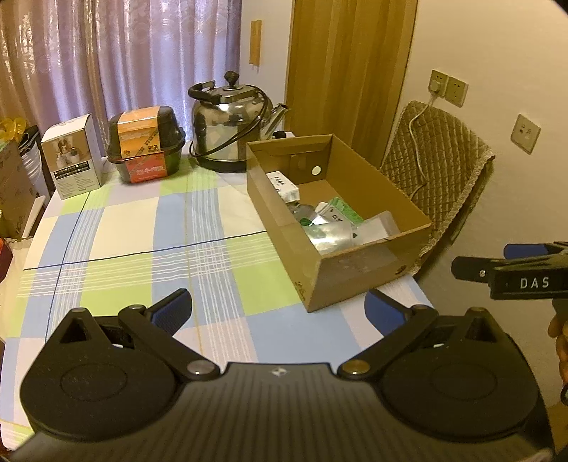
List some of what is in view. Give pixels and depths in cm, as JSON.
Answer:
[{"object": "steel kettle", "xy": [231, 124], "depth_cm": 59.9}, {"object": "white product box", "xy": [72, 160], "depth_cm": 50.4}, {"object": "open cardboard box", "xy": [359, 273], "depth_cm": 36.8}]

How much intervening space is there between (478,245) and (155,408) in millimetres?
973

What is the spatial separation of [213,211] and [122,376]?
0.528m

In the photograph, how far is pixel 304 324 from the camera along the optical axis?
0.380m

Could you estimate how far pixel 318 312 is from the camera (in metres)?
0.398

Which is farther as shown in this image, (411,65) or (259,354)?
(411,65)

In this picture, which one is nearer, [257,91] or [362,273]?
[362,273]

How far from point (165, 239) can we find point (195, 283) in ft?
0.423

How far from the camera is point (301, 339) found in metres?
0.362

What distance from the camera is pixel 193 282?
1.392ft

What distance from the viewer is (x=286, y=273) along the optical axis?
45.3 cm

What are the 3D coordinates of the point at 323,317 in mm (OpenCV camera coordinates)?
(69, 140, 390)

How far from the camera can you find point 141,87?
127.8 cm

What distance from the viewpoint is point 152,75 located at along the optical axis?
1.272 metres

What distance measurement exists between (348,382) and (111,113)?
1746 millimetres

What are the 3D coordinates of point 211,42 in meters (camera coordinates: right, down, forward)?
(-0.388, -1.059, 1.225)

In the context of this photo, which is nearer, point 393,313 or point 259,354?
point 393,313

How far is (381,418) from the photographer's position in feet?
0.136
